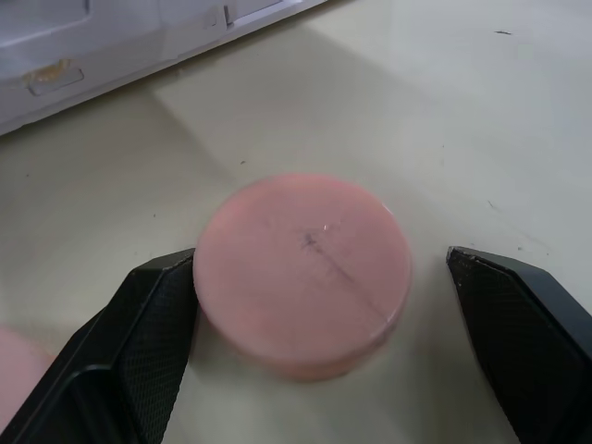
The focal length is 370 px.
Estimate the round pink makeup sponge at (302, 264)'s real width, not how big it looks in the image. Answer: 5.0 centimetres
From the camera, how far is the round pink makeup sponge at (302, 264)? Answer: 8.7 centimetres
